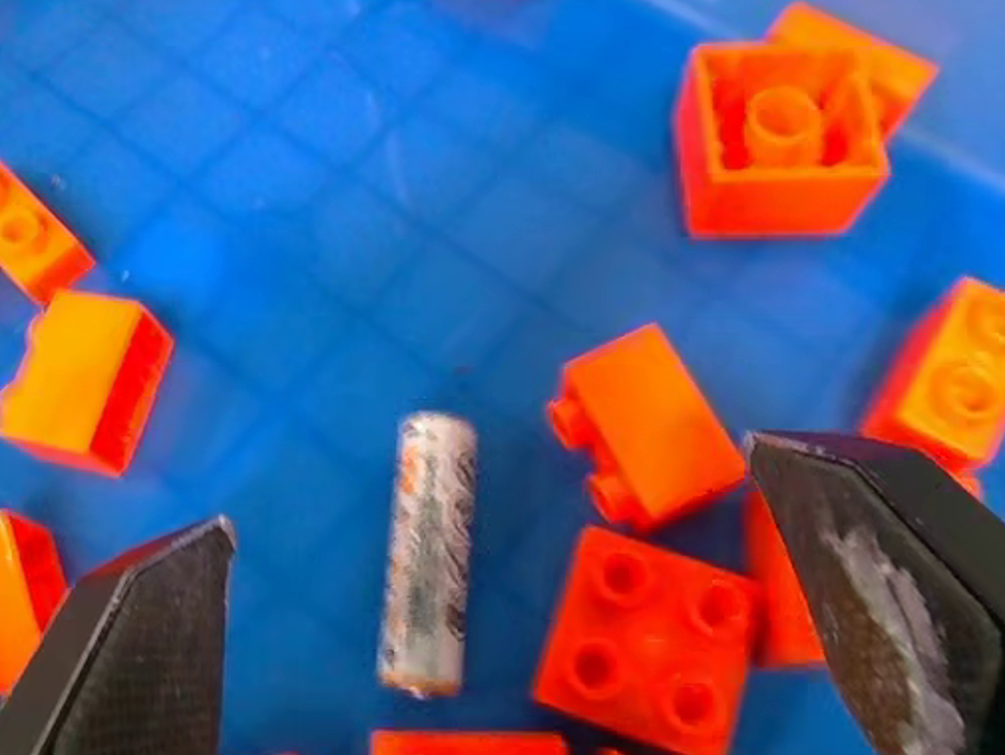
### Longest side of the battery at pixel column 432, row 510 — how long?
The object referred to as the battery at pixel column 432, row 510 is roughly 4.8 centimeters long.

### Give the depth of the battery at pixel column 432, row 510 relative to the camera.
The camera depth at the battery at pixel column 432, row 510 is 13.4 centimeters.

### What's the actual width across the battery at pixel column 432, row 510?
The width of the battery at pixel column 432, row 510 is 1.3 centimeters.

